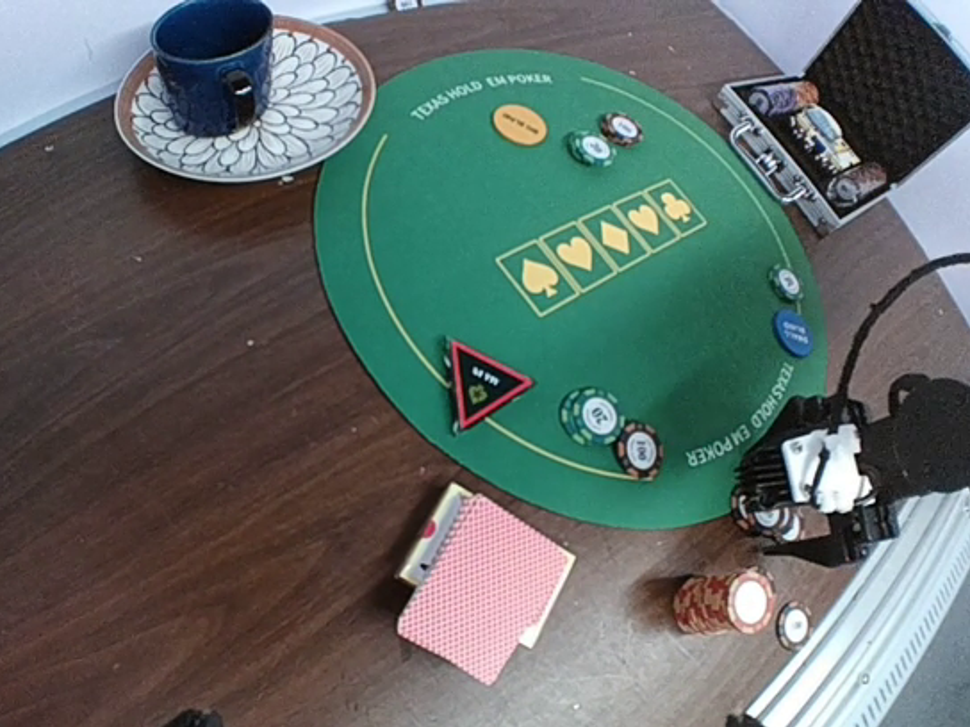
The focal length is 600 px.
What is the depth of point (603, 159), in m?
0.482
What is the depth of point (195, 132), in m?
0.386
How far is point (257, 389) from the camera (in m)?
0.366
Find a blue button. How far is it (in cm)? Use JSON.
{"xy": [792, 330], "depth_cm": 49.3}
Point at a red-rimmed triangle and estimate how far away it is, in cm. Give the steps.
Position in the image: (487, 383)
Endpoints: (453, 387), (531, 379)
Apparent size = sqrt((531 - 453)^2 + (387 - 379)^2) = 78 px
Physical size: about 5.4 cm
Depth = focal length * physical size / apparent size = 600 * 5.4 / 78 = 41.5 cm
